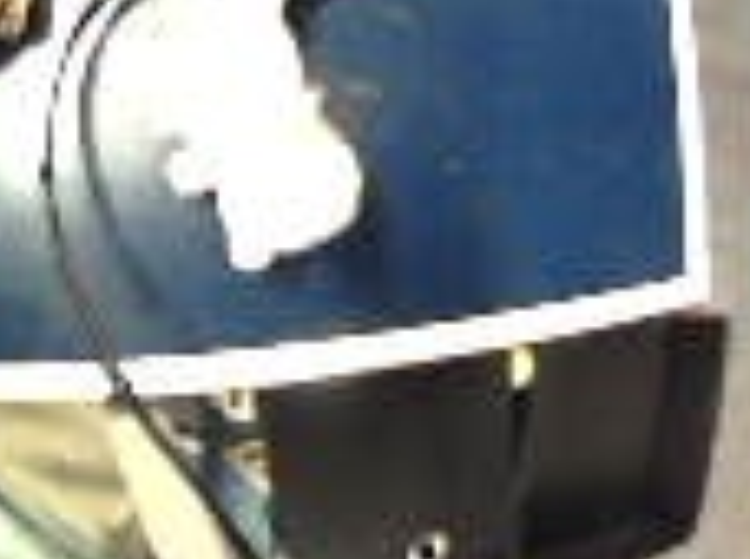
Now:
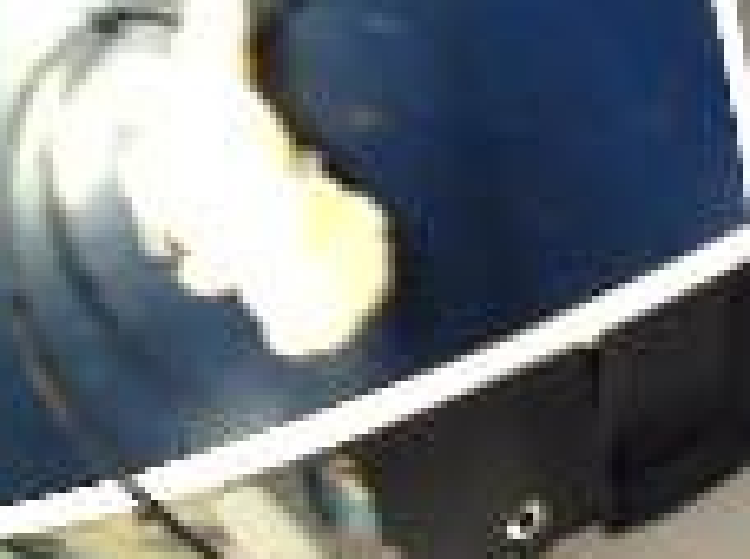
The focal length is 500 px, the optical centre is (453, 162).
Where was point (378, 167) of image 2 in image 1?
[367, 131]
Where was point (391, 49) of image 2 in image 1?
[401, 39]
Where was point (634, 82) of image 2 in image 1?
[600, 121]
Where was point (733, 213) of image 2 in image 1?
[675, 265]
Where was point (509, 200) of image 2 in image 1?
[476, 193]
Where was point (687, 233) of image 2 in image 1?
[632, 271]
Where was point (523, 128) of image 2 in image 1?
[499, 133]
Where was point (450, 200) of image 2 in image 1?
[425, 179]
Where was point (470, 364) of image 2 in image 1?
[412, 342]
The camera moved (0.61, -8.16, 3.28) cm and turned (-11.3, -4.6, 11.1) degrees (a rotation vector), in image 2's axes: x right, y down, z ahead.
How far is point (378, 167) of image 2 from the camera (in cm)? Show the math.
In image 1: (367, 131)
Lens distortion: small
With the camera's turn undone = (367, 131) rotated by (11.3, 4.6, -11.1) degrees = (392, 45)
Shift in y = 45 - 167 = -122 px
Pixels from centre = 45 - 162 = -117 px
Depth = (focal length × move down - pixels from centre × move ahead) / shift = (500 × (-8.16) - (-117) × 3.28) / (-122) = (-4080 - (-383.76)) / (-122) = -3696.24 / (-122) = 30.3 cm
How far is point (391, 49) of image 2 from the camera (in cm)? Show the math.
In image 1: (401, 39)
Lens distortion: small
With the camera's turn undone = (401, 39) rotated by (11.3, 4.6, -11.1) degrees = (405, -61)
Shift in y = -61 - 49 = -110 px
Pixels from centre = -61 - 162 = -223 px
Depth = (focal length × move down - pixels from centre × move ahead) / shift = (500 × (-8.16) - (-223) × 3.28) / (-110) = (-4080 - (-731.44)) / (-110) = -3348.56 / (-110) = 30.4 cm
